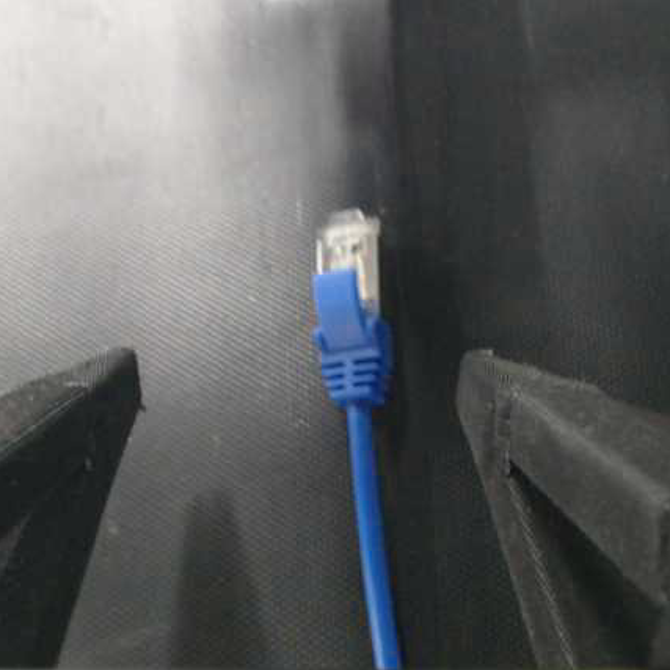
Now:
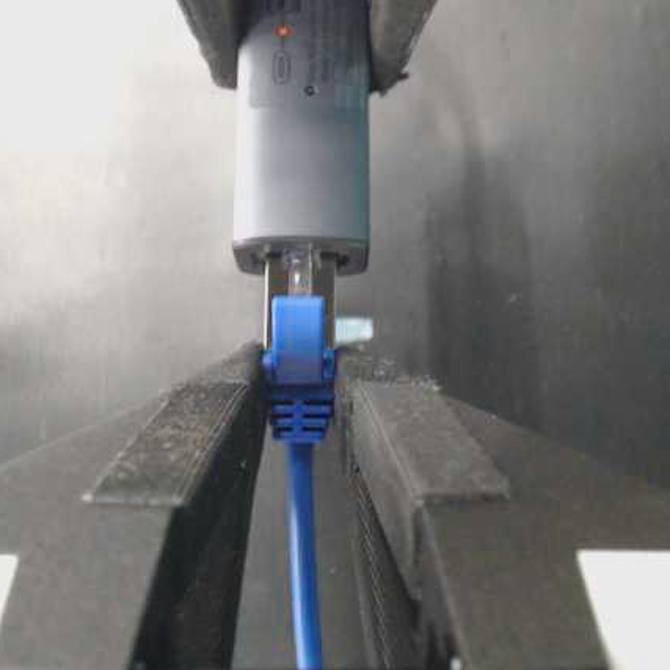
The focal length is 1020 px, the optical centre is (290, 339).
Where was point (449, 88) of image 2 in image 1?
out of view
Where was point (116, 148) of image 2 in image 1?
out of view
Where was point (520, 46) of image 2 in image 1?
out of view
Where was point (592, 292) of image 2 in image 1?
out of view
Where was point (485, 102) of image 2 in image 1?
out of view
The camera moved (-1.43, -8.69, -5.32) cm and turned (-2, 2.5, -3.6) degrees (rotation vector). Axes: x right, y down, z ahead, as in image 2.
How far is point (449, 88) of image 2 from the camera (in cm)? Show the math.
Same point in image 1: out of view, so can't triangulate
Depth ≈ 27.8 cm
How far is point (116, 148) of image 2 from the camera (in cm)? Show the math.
Same point in image 1: out of view, so can't triangulate
Depth ≈ 28.8 cm
